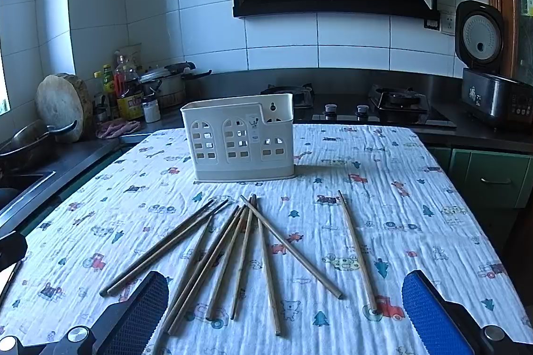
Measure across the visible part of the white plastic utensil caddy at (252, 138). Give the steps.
Actual size ≈ 18.9 cm
Opposite edges: (188, 143), (292, 135)
Apparent size = √((292 − 188)² + (143 − 135)²) = 104 px
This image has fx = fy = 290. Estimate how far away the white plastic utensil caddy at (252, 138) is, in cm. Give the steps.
Distance = focal length × actual size ÷ apparent size = 290 × 18.9 ÷ 104 = 52.7 cm
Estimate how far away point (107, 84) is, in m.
1.047
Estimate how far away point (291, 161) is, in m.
0.520
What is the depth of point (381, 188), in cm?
48.5
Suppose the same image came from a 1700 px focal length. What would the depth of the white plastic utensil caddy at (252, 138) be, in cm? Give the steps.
Distance = focal length × actual size ÷ apparent size = 1700 × 18.9 ÷ 104 = 308.9 cm
